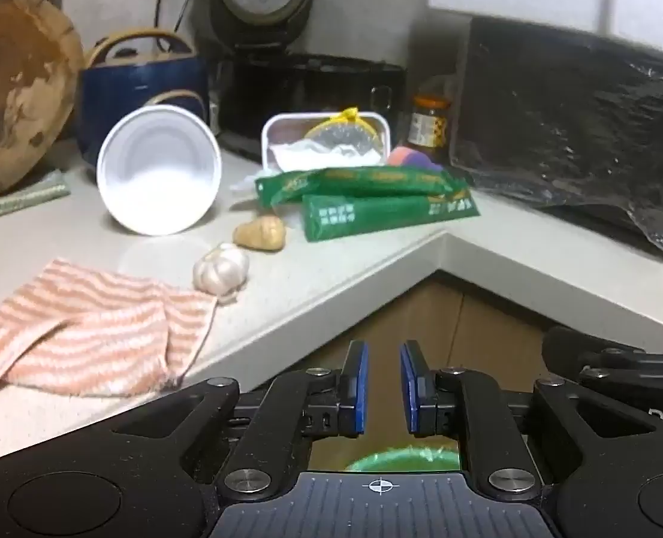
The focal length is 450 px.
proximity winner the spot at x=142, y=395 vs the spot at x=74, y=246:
The spot at x=142, y=395.
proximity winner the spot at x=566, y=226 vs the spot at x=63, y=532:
The spot at x=63, y=532.
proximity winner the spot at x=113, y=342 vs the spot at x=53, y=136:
The spot at x=113, y=342.
